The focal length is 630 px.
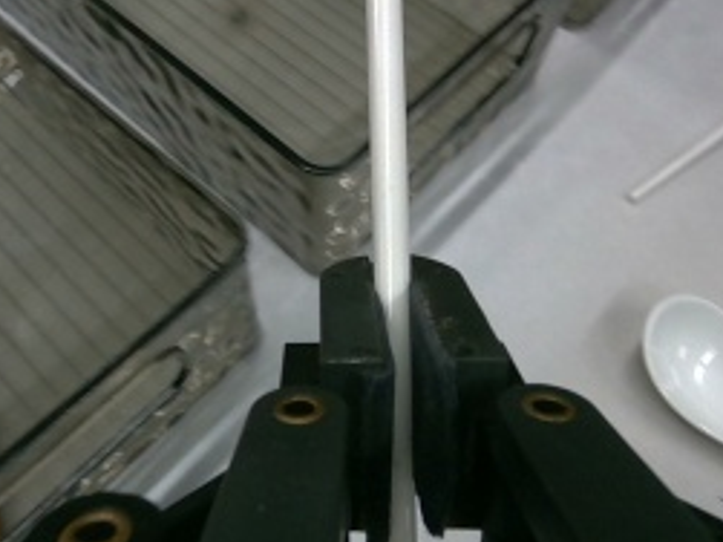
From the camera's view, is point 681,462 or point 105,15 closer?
point 105,15

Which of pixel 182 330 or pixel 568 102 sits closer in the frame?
pixel 182 330

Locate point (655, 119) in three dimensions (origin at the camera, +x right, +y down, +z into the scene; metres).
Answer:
(0.135, -0.070, 0.292)

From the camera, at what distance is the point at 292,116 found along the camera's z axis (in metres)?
0.28

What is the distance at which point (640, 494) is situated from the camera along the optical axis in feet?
0.19

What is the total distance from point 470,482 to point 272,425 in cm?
2.7

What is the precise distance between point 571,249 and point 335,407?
21.0 cm

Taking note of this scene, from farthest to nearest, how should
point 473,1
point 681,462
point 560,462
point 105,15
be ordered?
point 473,1, point 681,462, point 105,15, point 560,462

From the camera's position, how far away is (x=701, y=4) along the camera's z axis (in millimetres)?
325

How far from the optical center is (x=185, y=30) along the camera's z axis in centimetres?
29.4

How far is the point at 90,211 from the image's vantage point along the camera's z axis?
0.827 ft

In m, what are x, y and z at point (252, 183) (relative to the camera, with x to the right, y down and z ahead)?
(-0.039, -0.031, 0.221)

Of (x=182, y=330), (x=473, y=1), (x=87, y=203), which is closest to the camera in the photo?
(x=182, y=330)

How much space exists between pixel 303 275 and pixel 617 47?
0.20 metres

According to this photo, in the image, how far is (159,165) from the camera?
0.594 ft

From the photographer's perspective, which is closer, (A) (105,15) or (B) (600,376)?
(A) (105,15)

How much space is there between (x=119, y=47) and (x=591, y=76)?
0.21m

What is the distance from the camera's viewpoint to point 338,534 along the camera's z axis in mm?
53

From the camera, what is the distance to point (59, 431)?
148 millimetres

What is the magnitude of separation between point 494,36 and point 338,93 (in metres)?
0.10

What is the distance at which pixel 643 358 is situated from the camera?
0.24m

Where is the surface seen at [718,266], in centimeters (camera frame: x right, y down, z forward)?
(14.6, -0.2, 26.1)

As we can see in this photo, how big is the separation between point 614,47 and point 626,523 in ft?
0.99
